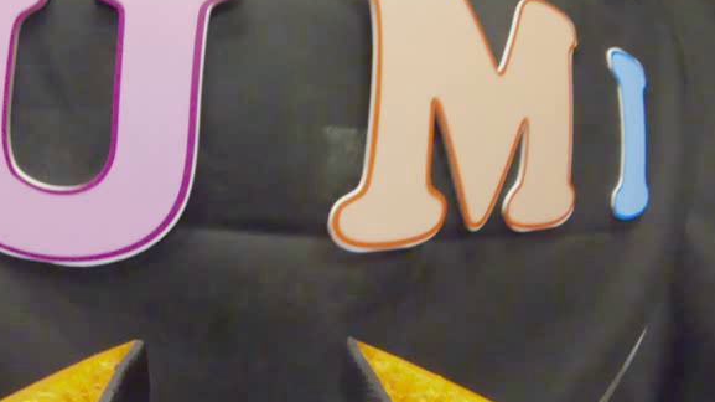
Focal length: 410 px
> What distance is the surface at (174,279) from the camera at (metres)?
Roughly 0.29m.
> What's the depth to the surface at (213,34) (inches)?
Roughly 10in.
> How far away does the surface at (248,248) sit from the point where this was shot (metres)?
Roughly 0.30m.
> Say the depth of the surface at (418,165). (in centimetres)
Roughly 31cm.
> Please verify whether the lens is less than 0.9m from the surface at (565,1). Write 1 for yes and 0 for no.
1
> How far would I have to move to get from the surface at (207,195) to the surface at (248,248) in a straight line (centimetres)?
Roughly 6cm.
